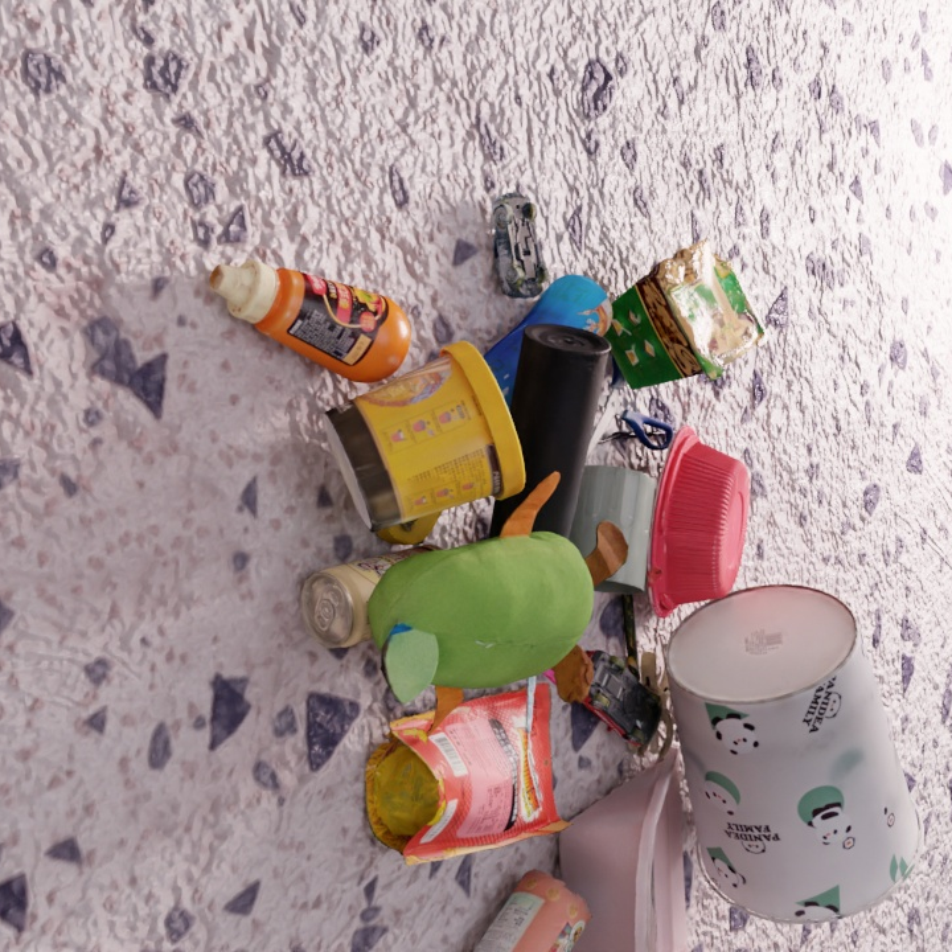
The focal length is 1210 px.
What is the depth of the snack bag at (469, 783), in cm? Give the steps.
Opposite edges: (365, 801), (551, 754)
Real size ~ 15.5 cm
Size in pixels = sqrt((551 - 365)**2 + (801 - 754)**2) = 192 px
Depth = focal length * real size / size in pixels = 1210 * 15.5 / 192 = 97.7 cm
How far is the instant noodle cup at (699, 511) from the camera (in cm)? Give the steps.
Opposite edges: (690, 427), (660, 617)
Real size ~ 18.7 cm
Size in pixels = sqrt((690 - 660)**2 + (617 - 427)**2) = 192 px
Depth = focal length * real size / size in pixels = 1210 * 18.7 / 192 = 117.8 cm
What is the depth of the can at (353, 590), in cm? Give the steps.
Opposite edges: (304, 580), (434, 548)
Real size ~ 9.9 cm
Size in pixels = sqrt((434 - 304)**2 + (580 - 548)**2) = 134 px
Depth = focal length * real size / size in pixels = 1210 * 9.9 / 134 = 89.4 cm
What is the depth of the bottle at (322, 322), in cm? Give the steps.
Opposite edges: (208, 281), (410, 343)
Real size ~ 14.8 cm
Size in pixels = sqrt((410 - 208)**2 + (343 - 281)**2) = 211 px
Depth = focal length * real size / size in pixels = 1210 * 14.8 / 211 = 84.9 cm
